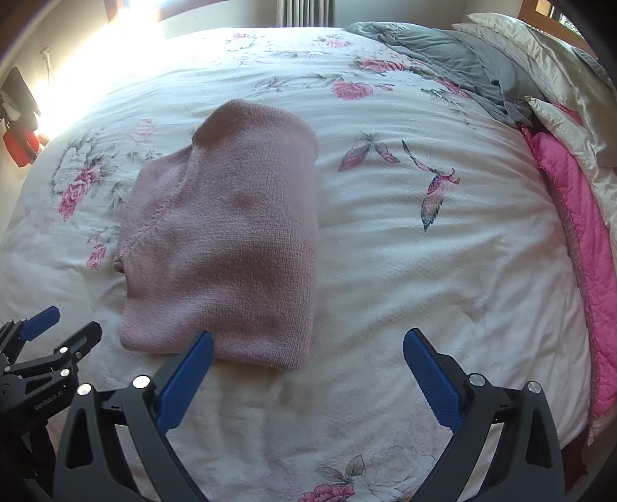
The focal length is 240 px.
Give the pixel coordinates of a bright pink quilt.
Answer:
[571, 216]

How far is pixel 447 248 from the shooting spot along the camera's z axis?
10.09 inches

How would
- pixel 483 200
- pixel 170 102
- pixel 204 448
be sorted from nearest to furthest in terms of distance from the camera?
pixel 204 448 → pixel 483 200 → pixel 170 102

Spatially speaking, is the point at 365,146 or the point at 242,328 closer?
the point at 242,328

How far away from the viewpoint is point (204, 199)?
21.9cm

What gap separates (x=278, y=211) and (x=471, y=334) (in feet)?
0.84

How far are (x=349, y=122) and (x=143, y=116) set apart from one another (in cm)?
42.6

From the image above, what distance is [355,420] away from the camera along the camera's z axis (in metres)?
0.19

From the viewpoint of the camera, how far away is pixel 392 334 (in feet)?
0.73

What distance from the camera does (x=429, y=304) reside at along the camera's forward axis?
0.765 feet

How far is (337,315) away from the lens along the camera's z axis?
0.23 meters

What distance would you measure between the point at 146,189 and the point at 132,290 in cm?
12.4

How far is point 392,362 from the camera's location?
0.21 metres

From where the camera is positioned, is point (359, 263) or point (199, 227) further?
point (359, 263)

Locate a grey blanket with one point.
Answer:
[444,54]

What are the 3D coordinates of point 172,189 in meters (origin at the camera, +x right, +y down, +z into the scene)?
(-0.158, -0.084, 0.232)

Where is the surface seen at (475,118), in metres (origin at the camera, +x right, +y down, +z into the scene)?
(0.335, -0.288, 0.317)

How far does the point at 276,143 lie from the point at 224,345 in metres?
0.20

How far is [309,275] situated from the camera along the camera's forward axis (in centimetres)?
20.3
